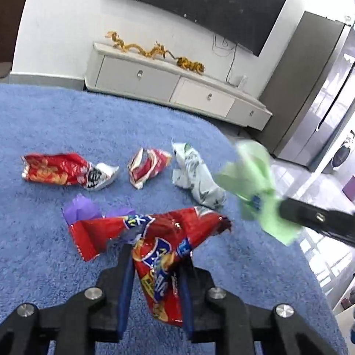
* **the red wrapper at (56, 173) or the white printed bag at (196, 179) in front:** the red wrapper
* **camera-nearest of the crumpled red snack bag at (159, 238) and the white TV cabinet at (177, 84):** the crumpled red snack bag
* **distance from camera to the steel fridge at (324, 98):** 164 cm
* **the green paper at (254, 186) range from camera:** 18 cm
